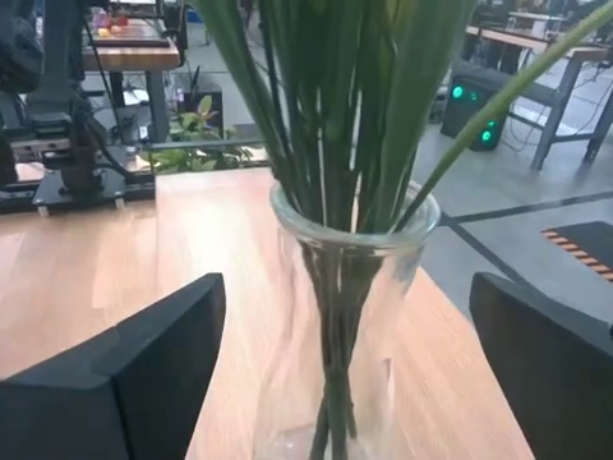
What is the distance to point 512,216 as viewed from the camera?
2.493 metres

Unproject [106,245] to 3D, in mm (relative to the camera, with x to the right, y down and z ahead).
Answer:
(-267, 21, 556)

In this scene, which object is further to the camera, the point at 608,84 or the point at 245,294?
the point at 608,84

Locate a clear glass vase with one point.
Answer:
(340, 334)

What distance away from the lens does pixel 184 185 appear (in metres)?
0.405

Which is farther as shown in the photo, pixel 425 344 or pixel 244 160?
pixel 244 160

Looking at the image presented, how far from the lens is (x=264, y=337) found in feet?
0.819

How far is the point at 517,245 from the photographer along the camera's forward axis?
2.225 meters

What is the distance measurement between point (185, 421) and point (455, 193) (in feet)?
9.233

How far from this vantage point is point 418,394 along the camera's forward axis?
0.730 ft

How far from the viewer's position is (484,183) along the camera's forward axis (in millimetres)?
2855

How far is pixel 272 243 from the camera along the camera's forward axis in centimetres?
33.4

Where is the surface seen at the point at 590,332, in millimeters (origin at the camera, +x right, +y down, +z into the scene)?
(50, 18, 72)

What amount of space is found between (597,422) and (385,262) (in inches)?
2.12

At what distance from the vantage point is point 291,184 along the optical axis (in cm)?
10.5

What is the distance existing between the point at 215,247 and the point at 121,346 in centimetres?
26.0

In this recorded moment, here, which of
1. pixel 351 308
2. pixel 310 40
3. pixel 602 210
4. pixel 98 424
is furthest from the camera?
pixel 602 210

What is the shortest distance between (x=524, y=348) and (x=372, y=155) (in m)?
0.053
